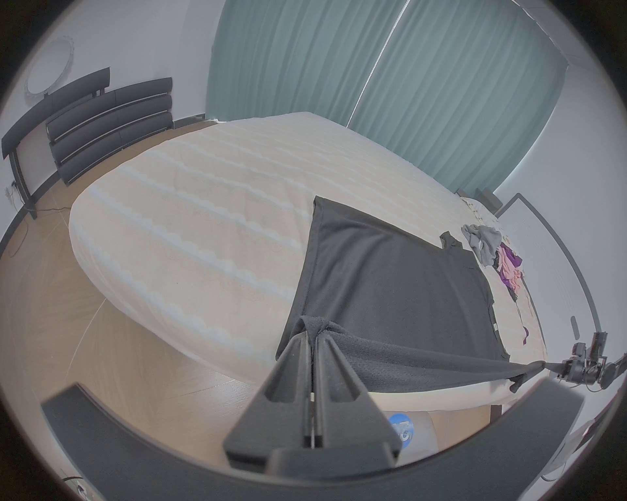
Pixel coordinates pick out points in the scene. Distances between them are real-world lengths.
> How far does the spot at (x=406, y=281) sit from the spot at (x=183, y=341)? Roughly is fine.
35 centimetres
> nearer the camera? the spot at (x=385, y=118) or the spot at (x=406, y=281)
the spot at (x=406, y=281)
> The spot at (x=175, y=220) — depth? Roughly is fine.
21 centimetres
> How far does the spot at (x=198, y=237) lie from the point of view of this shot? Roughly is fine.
20 centimetres
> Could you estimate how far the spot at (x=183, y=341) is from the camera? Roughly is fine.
16 centimetres
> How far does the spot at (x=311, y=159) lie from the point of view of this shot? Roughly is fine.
47 centimetres
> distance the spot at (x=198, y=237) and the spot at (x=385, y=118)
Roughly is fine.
170 centimetres
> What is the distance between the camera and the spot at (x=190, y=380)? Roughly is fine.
37 centimetres
